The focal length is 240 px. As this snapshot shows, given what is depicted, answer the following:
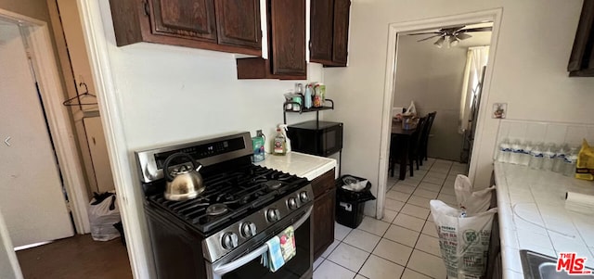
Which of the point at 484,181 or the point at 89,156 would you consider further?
the point at 89,156

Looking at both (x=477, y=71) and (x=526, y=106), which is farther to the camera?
(x=477, y=71)

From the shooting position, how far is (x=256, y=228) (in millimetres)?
1150

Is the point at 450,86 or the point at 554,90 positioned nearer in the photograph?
the point at 554,90

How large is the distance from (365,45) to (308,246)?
1.91 m

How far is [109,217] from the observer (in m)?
2.24

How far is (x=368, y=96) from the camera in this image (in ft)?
7.98

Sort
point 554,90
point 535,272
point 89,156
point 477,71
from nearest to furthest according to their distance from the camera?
point 535,272, point 554,90, point 89,156, point 477,71

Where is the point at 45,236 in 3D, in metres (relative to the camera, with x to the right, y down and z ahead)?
(-2.41, 0.93, 2.28)

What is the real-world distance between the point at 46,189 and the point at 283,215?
97.1 inches

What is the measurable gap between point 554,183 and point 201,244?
6.54 ft

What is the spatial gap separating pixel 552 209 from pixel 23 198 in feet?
12.6

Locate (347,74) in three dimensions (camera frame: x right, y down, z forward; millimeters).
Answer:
(534, -686, 2512)

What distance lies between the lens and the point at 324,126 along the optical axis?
233cm

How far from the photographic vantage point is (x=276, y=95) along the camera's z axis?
219 centimetres

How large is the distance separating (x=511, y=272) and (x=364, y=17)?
7.41ft

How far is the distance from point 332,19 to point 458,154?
3783 mm

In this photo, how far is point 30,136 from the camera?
211 centimetres

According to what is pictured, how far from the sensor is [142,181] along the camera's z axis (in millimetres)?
1285

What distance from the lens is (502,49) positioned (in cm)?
176

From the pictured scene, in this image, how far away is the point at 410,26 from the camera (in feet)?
6.92

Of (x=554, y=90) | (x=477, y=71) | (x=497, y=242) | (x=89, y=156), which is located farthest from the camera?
(x=477, y=71)

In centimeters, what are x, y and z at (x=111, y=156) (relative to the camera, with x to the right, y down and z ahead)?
(-99, 9, 127)
